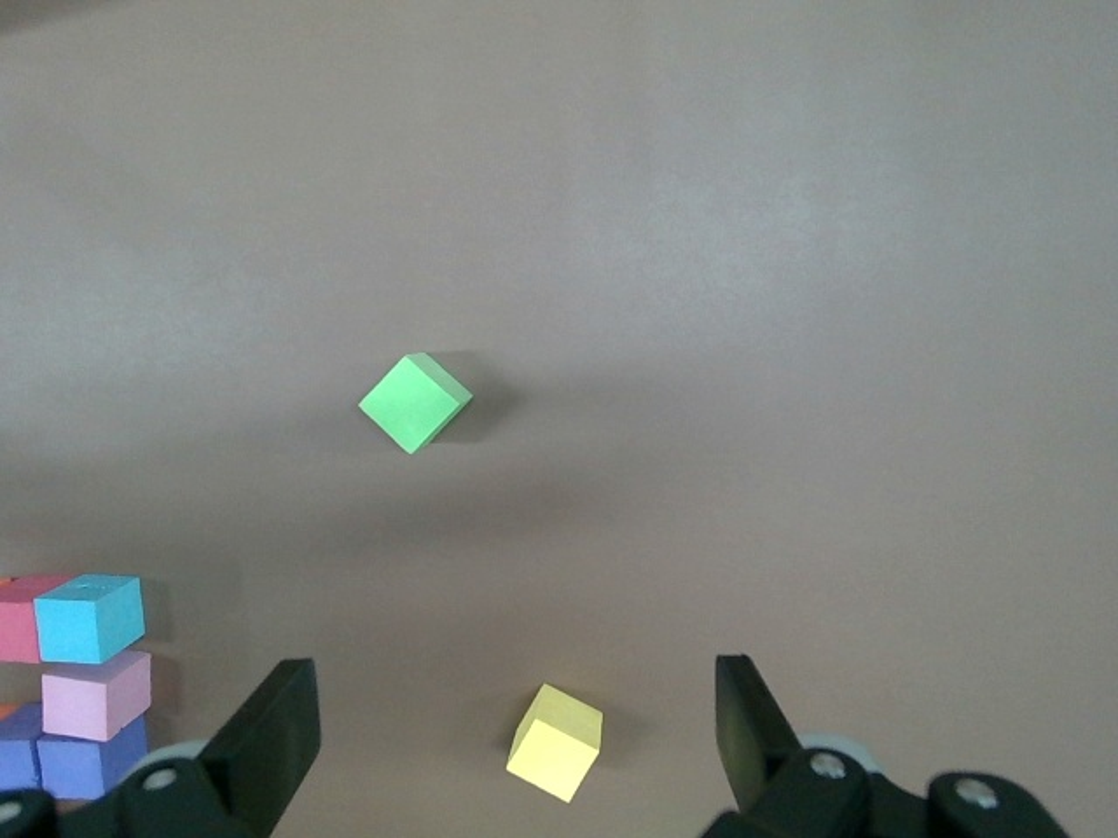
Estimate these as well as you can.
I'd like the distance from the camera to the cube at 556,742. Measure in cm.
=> About 59.0 cm from the camera.
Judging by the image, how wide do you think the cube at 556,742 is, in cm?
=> That'd be about 7.0 cm.
